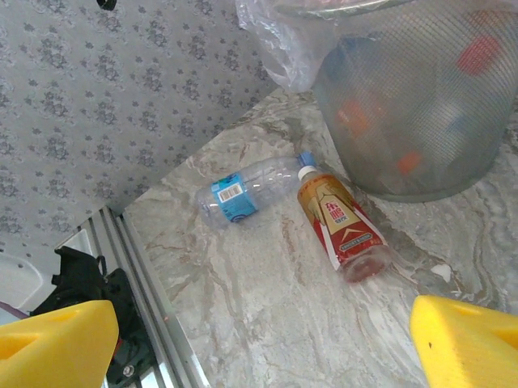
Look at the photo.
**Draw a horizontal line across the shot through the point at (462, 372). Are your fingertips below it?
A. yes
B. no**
B

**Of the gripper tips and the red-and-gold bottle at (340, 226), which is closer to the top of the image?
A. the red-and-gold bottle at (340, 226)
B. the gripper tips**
A

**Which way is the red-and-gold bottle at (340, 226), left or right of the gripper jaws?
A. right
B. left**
A

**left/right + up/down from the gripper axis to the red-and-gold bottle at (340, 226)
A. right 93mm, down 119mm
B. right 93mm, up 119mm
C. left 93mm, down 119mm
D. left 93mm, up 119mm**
A

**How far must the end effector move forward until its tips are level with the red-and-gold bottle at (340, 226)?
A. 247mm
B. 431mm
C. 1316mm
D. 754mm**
A

